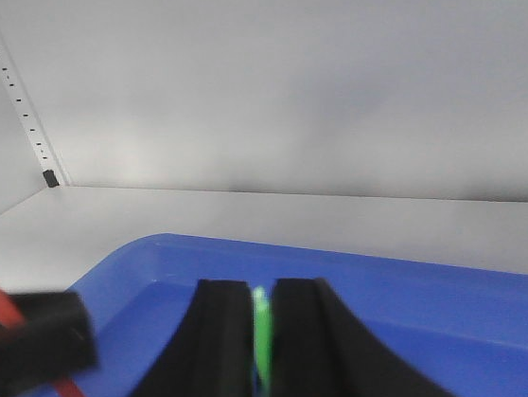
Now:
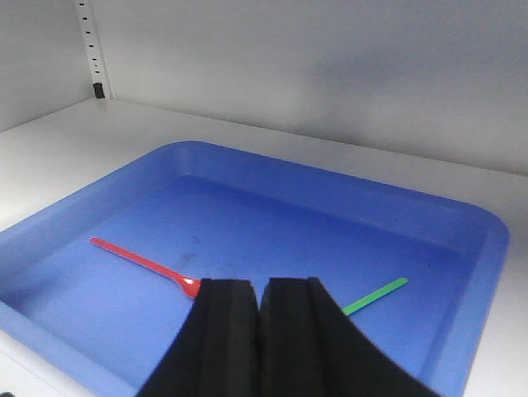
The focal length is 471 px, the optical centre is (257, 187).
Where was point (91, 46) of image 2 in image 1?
[32, 130]
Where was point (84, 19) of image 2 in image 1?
[18, 101]
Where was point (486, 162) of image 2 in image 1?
out of view
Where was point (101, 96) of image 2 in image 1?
[55, 184]
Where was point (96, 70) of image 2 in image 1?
[44, 156]
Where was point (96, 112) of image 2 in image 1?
[51, 205]
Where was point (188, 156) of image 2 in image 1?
[153, 257]
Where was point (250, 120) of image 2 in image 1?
[229, 185]
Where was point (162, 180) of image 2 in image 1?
[122, 298]
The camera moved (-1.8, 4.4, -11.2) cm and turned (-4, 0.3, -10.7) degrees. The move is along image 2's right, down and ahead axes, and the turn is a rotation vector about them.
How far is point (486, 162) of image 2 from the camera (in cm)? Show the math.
In image 1: out of view, so can't triangulate
Estimated depth ≈ 47.3 cm
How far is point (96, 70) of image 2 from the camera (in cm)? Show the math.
In image 1: (44, 156)
Lens distortion: small
Corrected for the turn = (44, 156) rotated by (4, -0.3, 10.7) degrees = (52, 83)
Disparity in x = 52 - 96 = -44 px
Pixels from centre = 52 - 257 = -205 px
Depth = (focal length × move right - pixels from centre × move ahead) / disparity = (471 × (-1.8) - (-205) × (-11.2)) / (-44) = (-847.8 - 2296) / (-44) = -3143.8 / (-44) = 71.5 cm
